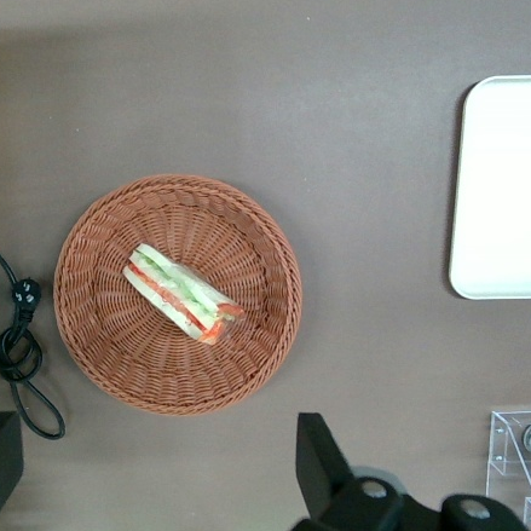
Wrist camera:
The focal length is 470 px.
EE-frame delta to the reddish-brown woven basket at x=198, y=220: Right by 16 mm, up by 42 mm, forward by 422 mm
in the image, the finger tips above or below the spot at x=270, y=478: Above
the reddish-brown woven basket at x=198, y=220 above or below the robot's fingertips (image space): Above
